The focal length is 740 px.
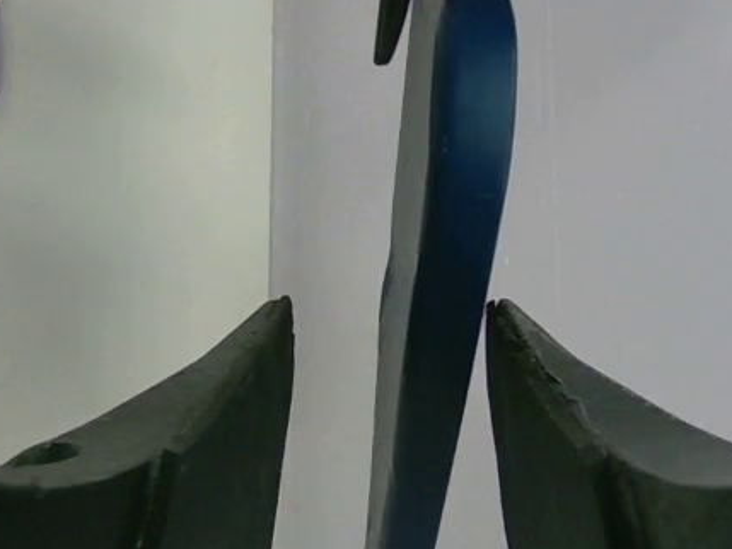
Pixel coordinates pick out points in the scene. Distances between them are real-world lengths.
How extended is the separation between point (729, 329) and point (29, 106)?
472 mm

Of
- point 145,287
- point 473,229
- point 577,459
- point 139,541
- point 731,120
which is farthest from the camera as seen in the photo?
point 731,120

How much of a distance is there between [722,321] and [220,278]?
0.366m

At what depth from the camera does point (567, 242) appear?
0.560 metres

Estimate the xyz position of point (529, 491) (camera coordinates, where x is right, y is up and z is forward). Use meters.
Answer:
(0.019, -0.025, 0.085)

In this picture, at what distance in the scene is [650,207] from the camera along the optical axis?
1.762ft

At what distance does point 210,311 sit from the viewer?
0.546 meters

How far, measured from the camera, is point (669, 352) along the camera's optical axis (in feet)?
1.735

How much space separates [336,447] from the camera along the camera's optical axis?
62.7cm

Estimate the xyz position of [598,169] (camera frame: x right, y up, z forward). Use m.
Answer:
(0.178, 0.080, 0.552)

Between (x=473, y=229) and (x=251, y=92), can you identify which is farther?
(x=251, y=92)

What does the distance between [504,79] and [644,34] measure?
1.644ft

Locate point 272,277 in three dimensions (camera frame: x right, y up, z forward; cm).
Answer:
(-8.0, -0.1, 64.2)

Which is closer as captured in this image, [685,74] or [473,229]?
[473,229]

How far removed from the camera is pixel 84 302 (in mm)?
432

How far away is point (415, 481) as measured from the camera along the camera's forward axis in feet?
0.452

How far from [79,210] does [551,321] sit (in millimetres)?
343

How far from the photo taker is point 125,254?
46.4 centimetres

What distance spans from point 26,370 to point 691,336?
43.1cm

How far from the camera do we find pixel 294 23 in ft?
2.157

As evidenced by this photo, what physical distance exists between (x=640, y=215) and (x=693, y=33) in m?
0.142

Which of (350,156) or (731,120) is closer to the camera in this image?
(731,120)

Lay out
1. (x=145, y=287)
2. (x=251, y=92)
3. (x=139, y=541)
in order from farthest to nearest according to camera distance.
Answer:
(x=251, y=92) > (x=145, y=287) > (x=139, y=541)
